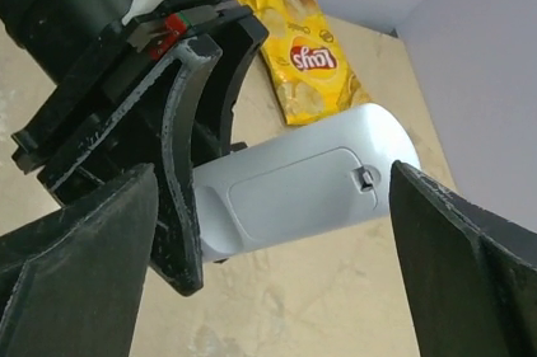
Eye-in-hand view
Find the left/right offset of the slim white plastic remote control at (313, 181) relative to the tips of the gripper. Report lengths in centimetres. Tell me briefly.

1.5 cm to the right or so.

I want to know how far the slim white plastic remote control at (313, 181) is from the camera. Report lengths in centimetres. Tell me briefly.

Maybe 19.3 cm.

